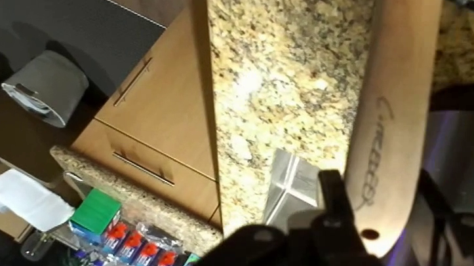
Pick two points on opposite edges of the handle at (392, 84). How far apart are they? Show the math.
Physical size: about 2.1 cm
Opposite edges: (364, 80), (429, 91)
Size in pixels = sqrt((429 - 364)^2 + (91 - 80)^2) = 66 px
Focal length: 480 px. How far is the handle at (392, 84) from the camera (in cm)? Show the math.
Depth = focal length * physical size / size in pixels = 480 * 2.1 / 66 = 15.3 cm
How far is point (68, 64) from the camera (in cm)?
303.6
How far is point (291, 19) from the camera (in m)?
0.423
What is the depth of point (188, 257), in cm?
167.4
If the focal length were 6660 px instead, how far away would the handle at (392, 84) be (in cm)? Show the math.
Depth = focal length * physical size / size in pixels = 6660 * 2.1 / 66 = 211.9 cm
